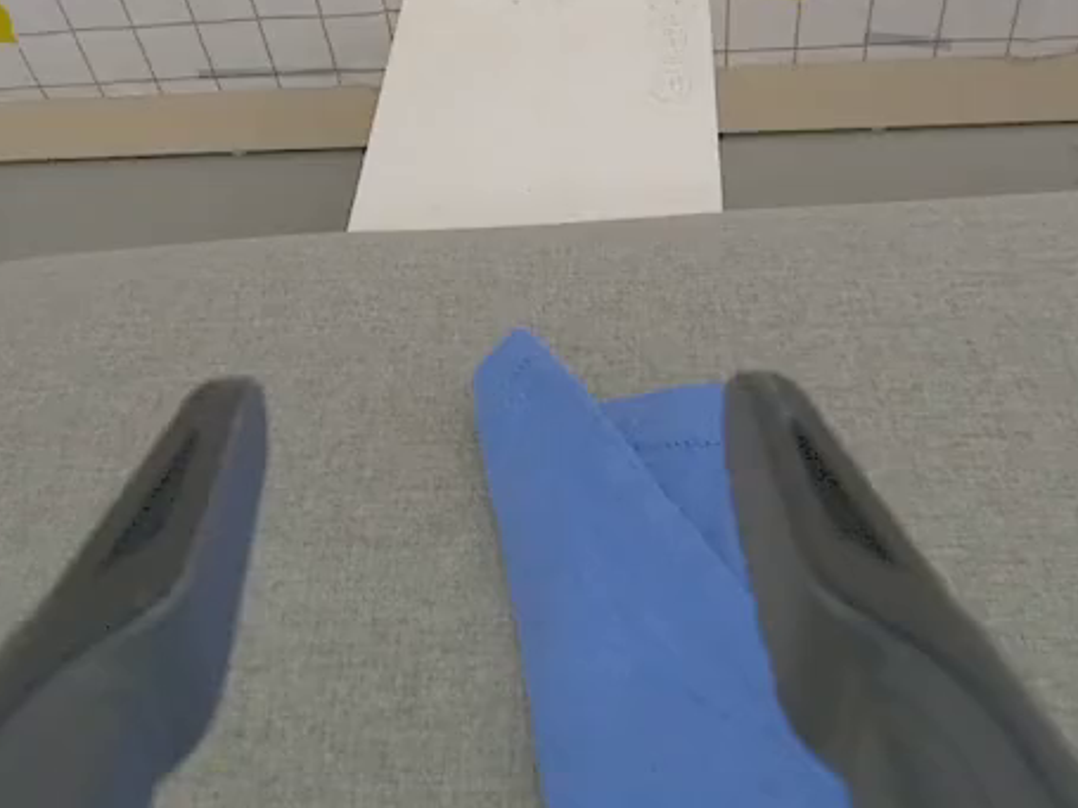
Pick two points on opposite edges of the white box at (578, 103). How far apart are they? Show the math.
Actual size ≈ 22.1 cm
Edge pixels: (376, 115), (717, 96)
Apparent size = √((717 − 376)² + (115 − 96)²) = 342 px
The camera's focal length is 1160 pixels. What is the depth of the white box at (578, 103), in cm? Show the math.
Depth = focal length × actual size ÷ apparent size = 1160 × 22.1 ÷ 342 = 75.0 cm
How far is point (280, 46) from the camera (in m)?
0.902
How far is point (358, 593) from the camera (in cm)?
27.4
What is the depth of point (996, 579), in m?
0.251
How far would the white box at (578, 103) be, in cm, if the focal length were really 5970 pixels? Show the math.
Depth = focal length × actual size ÷ apparent size = 5970 × 22.1 ÷ 342 = 385.8 cm
